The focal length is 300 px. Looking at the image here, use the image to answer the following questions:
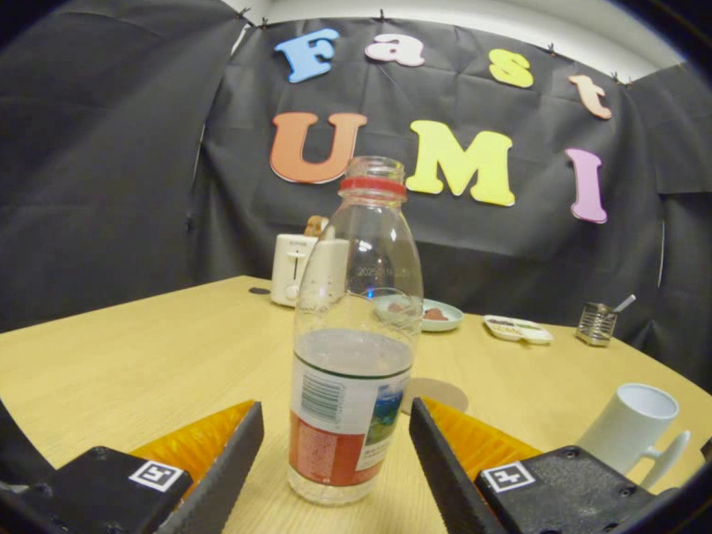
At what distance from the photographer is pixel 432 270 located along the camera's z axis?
2.786 ft

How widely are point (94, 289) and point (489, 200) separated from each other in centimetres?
120.9

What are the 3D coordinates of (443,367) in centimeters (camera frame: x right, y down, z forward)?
(12.6, 16.2, 39.8)

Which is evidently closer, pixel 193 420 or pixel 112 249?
pixel 193 420

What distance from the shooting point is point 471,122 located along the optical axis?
869 millimetres

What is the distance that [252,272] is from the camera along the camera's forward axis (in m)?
0.903

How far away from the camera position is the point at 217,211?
0.910 meters

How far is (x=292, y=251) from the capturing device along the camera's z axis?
571 mm

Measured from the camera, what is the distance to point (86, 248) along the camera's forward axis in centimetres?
60.0

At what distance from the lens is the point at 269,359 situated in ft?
1.177

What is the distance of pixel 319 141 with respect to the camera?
896mm

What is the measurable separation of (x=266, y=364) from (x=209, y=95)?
110.2 cm

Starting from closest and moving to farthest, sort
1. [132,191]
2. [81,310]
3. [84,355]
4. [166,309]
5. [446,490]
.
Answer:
[446,490] → [84,355] → [166,309] → [81,310] → [132,191]

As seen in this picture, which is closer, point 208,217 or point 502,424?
point 502,424

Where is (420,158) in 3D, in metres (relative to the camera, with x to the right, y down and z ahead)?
(0.203, -0.385, 0.872)

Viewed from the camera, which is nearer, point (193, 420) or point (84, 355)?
point (193, 420)

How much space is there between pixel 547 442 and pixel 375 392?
10.68 inches

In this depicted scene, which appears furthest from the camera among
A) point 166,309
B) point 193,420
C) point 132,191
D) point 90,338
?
point 132,191

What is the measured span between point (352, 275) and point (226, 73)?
1269 millimetres

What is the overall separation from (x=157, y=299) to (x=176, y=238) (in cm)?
46.7

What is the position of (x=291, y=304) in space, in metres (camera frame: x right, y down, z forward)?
(-0.124, 0.081, 0.570)

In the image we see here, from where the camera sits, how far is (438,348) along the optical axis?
1.527 ft

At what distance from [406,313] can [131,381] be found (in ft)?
1.000
